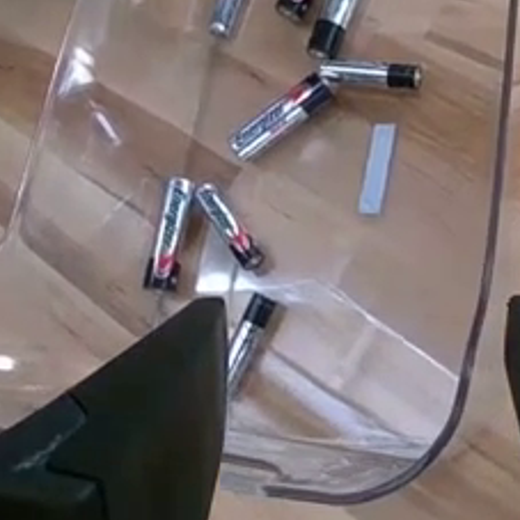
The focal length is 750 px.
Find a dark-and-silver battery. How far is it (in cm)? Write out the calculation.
Pixel: (163, 266)
Opposite edges: (158, 290), (180, 180)
Size in the image = √((180 - 158)² + (290 - 180)²) = 112 px
True size ≈ 5.0 cm
Depth = focal length · true size / size in the image = 750 · 5.0 / 112 = 33.5 cm
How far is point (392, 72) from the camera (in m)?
0.314
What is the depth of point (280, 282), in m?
0.311
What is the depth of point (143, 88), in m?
0.377
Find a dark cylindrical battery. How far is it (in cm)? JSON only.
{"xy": [230, 230], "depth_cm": 32.0}
